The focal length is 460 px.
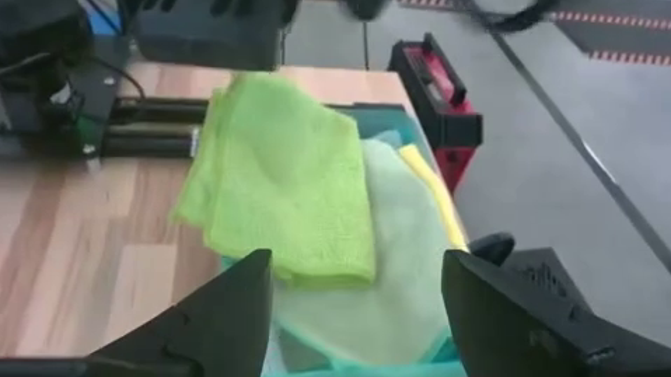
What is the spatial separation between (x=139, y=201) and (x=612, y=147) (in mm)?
2264

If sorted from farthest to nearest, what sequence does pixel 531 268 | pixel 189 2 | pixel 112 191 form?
pixel 531 268
pixel 112 191
pixel 189 2

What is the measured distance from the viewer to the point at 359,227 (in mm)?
350

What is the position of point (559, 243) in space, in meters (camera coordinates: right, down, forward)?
(0.798, 0.195, 1.659)

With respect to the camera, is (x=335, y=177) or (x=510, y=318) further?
(x=335, y=177)

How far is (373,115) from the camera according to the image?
0.46 metres

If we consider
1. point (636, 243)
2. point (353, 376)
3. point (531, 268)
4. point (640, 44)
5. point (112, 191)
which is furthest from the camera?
point (640, 44)

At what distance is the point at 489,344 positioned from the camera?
0.09 m

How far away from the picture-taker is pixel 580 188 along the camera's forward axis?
1.90 meters

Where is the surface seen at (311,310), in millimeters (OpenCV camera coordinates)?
(-18, 91, 340)

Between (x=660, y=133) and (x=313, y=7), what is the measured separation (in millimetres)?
1882

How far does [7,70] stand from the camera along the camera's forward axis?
0.35m

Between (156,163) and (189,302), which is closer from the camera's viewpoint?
(189,302)

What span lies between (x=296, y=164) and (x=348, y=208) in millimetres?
54

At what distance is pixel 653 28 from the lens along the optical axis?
3.20 meters

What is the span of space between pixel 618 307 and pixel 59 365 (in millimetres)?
1784

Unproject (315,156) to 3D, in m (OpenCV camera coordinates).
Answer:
(-0.017, -0.027, 0.377)

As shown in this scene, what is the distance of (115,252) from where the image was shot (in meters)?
0.36

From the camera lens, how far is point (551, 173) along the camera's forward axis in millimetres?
1926

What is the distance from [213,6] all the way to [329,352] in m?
0.21

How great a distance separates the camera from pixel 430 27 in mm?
2648

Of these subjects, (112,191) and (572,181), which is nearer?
(112,191)

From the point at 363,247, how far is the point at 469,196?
1480mm
